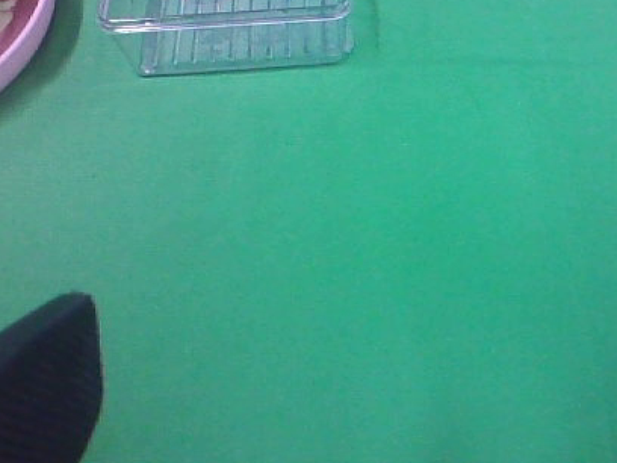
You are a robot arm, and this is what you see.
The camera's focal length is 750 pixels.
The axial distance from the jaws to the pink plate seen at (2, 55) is 29.4 cm.
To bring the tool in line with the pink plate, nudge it left.
